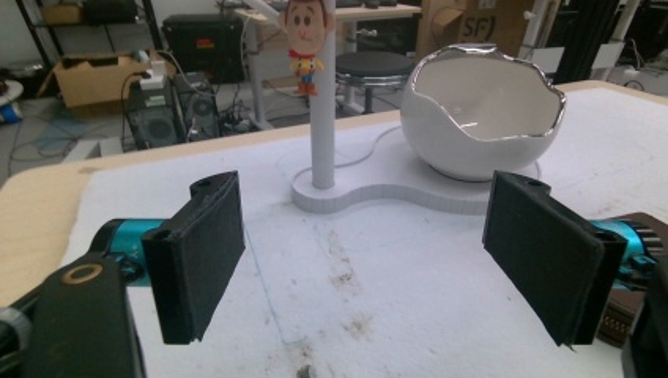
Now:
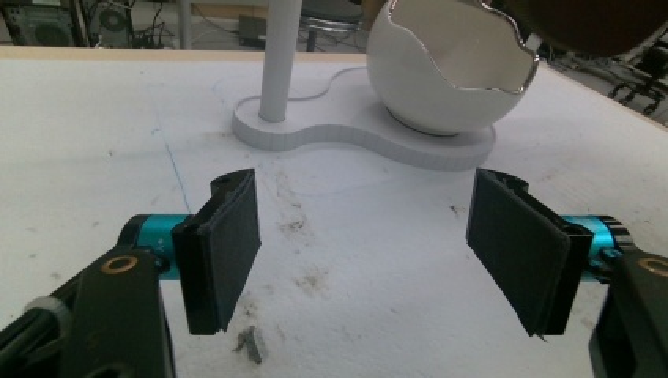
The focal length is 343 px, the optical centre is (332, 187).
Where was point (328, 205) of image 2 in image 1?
[373, 257]
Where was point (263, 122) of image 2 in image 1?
[316, 189]
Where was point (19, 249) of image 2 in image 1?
[145, 307]
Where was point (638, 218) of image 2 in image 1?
out of view
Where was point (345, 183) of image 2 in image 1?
[389, 236]
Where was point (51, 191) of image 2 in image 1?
hidden
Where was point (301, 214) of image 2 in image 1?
[349, 268]
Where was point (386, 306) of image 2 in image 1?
[425, 347]
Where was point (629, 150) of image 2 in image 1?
out of view
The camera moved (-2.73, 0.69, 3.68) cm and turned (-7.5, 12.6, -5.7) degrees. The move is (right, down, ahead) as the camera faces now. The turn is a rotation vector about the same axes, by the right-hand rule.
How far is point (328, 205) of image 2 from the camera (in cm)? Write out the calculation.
Match in image 1: (373, 257)
Lens distortion: small
Corrected for the turn = (373, 257) rotated by (7.5, -12.6, 5.7) degrees = (292, 211)
Disparity in x = 292 - 328 = -36 px
Pixels from centre = 292 - 332 = -40 px
Depth = (focal length × move right - pixels from centre × move ahead) / disparity = (343 × (-2.73) - (-40) × 3.68) / (-36) = (-936.39 - (-147.2)) / (-36) = -789.19 / (-36) = 21.9 cm
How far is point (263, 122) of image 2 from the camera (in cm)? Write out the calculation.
Match in image 1: (316, 189)
Lens distortion: small
Corrected for the turn = (316, 189) rotated by (7.5, -12.6, 5.7) degrees = (240, 137)
Disparity in x = 240 - 263 = -23 px
Pixels from centre = 240 - 332 = -92 px
Depth = (focal length × move right - pixels from centre × move ahead) / disparity = (343 × (-2.73) - (-92) × 3.68) / (-23) = (-936.39 - (-338.56)) / (-23) = -597.83 / (-23) = 26.0 cm
